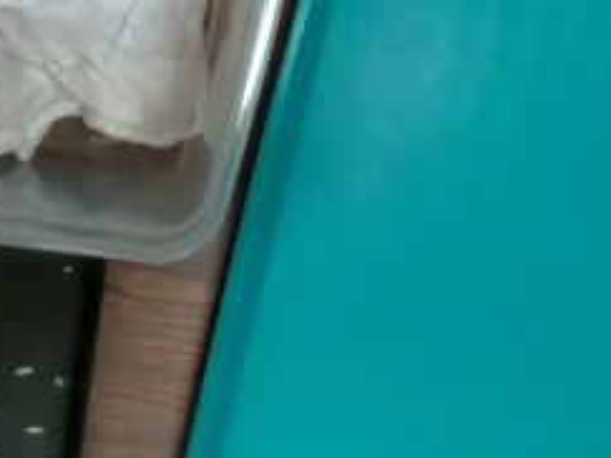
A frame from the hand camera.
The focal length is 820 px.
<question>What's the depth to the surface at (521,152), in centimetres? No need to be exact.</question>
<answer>35</answer>
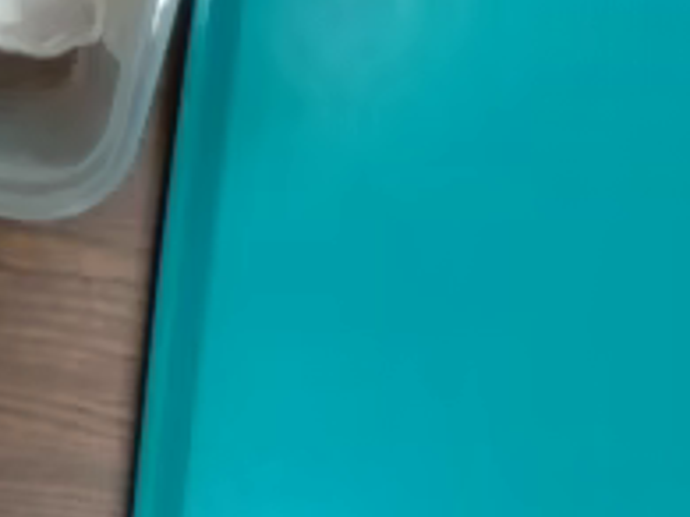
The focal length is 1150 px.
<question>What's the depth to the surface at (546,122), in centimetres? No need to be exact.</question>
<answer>36</answer>
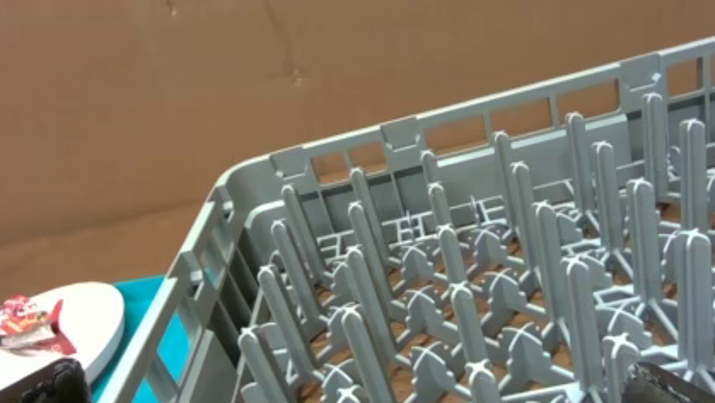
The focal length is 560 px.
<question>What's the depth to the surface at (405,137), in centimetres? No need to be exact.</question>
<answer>45</answer>
